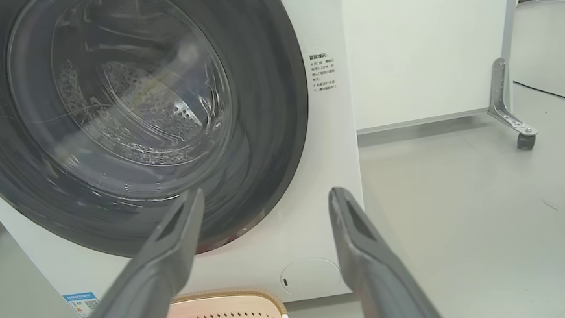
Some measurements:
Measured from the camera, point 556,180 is 0.815 m away.
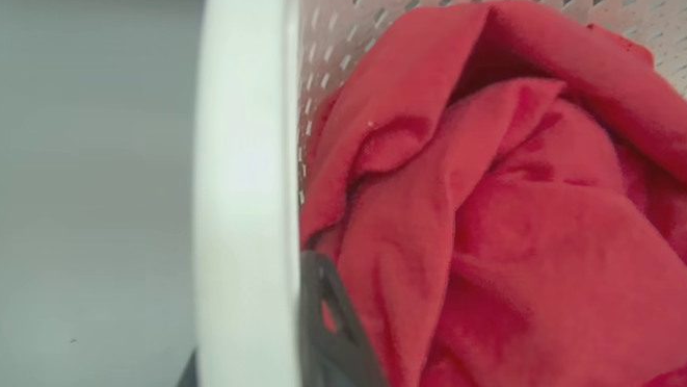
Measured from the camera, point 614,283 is 0.129 m away.
